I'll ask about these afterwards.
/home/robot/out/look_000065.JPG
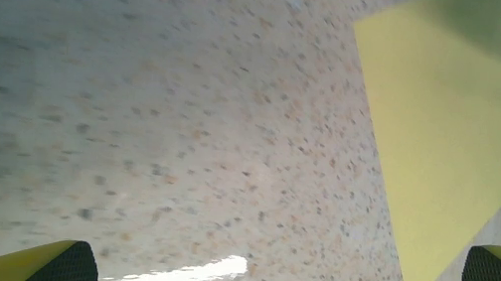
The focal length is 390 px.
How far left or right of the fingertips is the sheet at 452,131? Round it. 12 centimeters to the right
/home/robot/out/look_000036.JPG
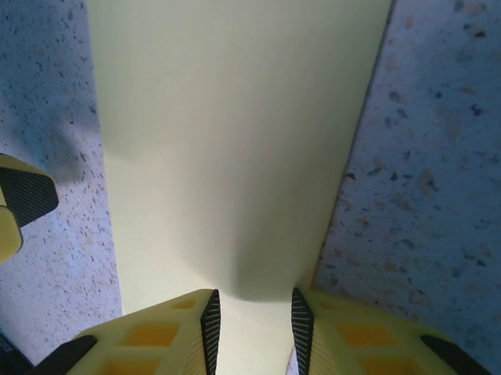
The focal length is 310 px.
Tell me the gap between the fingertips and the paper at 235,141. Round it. 5 centimeters
